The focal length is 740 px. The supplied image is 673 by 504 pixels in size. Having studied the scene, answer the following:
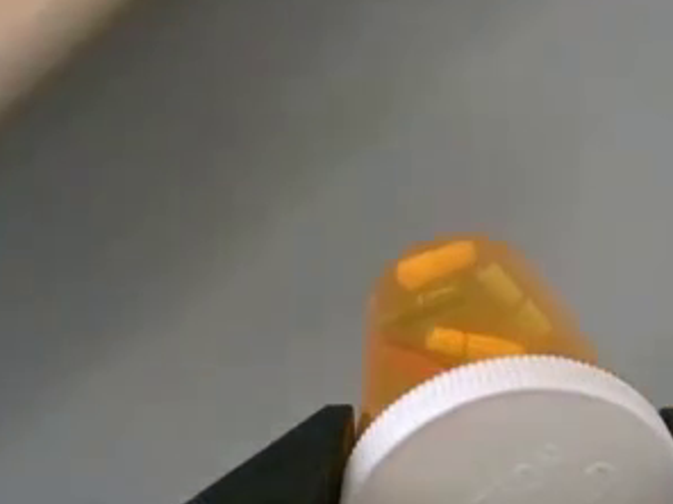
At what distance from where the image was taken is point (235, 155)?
0.665ft

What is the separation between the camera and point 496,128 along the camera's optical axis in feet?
0.662

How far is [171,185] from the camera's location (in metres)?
0.204

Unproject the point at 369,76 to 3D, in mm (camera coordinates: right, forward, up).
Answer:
(9, 199, 46)

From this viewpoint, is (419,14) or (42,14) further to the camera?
(419,14)

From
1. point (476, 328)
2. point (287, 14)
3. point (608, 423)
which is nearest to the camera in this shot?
point (608, 423)

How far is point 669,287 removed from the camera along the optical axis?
212 mm

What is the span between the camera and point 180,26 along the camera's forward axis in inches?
7.72

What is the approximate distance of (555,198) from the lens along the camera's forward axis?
8.11 inches

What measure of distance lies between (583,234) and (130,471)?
14.9cm

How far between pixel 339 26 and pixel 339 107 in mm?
20

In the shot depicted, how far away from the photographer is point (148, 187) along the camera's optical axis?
8.04 inches

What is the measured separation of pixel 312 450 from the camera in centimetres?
8.9

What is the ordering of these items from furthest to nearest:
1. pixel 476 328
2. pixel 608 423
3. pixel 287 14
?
pixel 287 14 → pixel 476 328 → pixel 608 423

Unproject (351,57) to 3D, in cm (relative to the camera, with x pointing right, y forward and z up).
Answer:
(0.5, 19.8, 5.0)

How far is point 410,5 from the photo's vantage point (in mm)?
196

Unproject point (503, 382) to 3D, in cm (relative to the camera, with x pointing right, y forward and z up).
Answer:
(1.9, 8.3, -1.5)

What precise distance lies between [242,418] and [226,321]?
0.098 ft

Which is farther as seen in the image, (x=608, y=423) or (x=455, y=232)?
(x=455, y=232)

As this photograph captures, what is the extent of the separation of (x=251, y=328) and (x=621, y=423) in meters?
0.142

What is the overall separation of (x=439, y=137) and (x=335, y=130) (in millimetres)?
28

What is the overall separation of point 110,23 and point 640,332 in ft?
0.555

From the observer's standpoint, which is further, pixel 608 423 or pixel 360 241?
pixel 360 241
